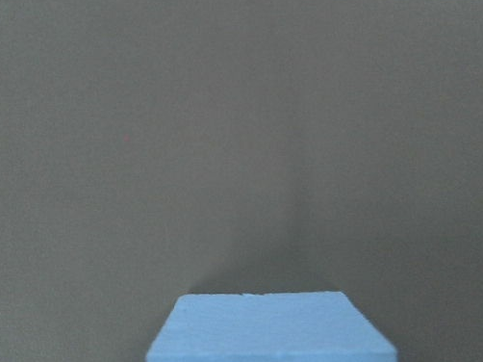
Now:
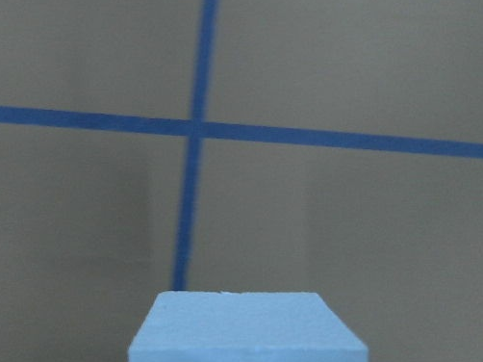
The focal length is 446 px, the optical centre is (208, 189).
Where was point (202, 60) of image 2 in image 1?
out of view
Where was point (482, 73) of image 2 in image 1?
out of view
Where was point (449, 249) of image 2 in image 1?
out of view
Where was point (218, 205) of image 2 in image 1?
out of view
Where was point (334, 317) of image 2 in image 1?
moved
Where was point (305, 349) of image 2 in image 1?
moved
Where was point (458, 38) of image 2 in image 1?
out of view
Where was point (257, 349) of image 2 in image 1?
moved
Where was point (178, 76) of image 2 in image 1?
out of view
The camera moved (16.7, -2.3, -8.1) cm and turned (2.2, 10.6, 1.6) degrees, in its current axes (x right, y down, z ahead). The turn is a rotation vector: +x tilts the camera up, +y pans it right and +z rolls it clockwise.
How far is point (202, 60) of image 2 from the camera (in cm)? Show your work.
Same point in image 1: out of view, so can't triangulate
Depth ≈ 27.3 cm
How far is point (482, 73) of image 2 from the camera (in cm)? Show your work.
Same point in image 1: out of view, so can't triangulate
Depth ≈ 29.2 cm
